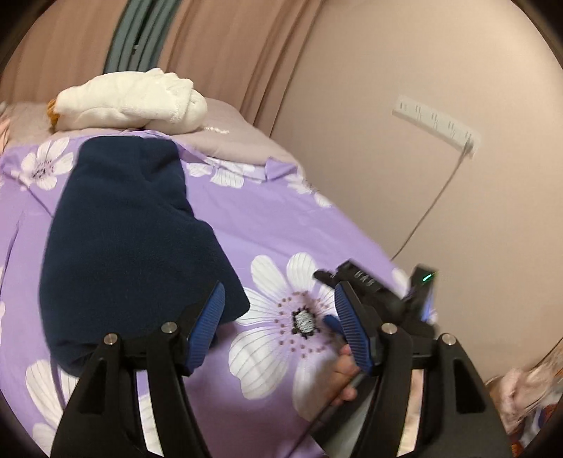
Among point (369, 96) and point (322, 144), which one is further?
point (322, 144)

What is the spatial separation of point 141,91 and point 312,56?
1224mm

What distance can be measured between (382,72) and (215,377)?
1242 mm

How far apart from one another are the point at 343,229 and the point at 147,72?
2.477ft

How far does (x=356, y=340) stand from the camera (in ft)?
0.246

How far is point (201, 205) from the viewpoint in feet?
1.342

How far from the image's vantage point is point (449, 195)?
640 mm

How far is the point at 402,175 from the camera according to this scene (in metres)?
0.806

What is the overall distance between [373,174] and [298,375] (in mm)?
936

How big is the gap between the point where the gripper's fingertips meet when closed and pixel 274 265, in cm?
20.4

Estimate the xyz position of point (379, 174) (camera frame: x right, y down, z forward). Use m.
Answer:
(0.440, -0.254, 0.902)

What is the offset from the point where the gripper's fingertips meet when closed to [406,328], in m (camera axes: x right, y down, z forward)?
(0.099, 0.043, 0.009)

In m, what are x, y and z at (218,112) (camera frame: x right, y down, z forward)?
(-0.317, -0.577, 0.914)

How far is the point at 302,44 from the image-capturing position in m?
1.127

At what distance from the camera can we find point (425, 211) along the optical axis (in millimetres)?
735

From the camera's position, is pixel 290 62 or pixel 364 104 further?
pixel 290 62

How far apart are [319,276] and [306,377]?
0.397 feet

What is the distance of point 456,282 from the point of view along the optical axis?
2.042 feet

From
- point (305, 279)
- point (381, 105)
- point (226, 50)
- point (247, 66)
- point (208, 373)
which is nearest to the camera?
point (208, 373)

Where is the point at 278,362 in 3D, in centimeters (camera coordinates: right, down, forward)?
(-0.5, 14.0, 20.1)

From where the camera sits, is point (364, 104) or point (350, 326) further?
point (364, 104)

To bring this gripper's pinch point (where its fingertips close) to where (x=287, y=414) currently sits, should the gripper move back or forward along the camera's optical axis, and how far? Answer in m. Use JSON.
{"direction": "forward", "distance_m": 0.022}

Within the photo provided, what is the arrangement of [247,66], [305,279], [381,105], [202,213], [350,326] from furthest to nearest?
[247,66] > [381,105] > [202,213] > [305,279] > [350,326]

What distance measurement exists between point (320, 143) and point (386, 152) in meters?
0.438

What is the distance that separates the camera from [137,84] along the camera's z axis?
41.7cm

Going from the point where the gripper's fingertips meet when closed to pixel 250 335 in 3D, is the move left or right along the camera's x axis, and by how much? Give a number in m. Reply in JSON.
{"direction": "left", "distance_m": 0.036}

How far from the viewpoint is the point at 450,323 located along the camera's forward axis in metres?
0.623
